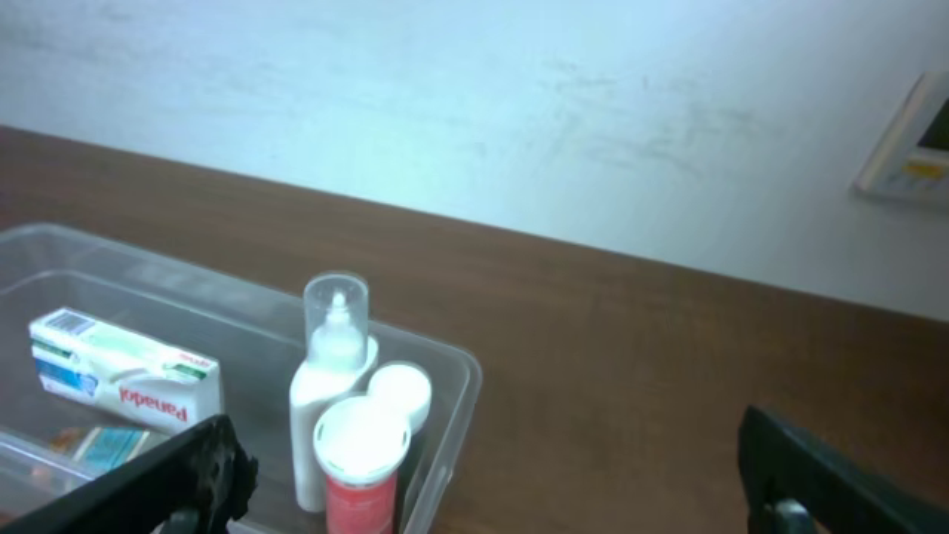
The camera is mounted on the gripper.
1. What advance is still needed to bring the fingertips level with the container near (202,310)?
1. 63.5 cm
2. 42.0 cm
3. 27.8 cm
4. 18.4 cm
4
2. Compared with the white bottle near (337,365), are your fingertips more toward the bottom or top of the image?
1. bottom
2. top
1
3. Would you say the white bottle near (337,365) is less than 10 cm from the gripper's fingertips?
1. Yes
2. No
2
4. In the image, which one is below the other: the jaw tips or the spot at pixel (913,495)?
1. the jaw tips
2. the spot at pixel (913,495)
2
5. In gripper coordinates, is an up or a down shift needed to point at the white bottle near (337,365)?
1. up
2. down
2
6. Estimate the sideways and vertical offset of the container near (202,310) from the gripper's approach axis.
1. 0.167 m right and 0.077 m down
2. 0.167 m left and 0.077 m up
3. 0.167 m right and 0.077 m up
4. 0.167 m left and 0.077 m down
4
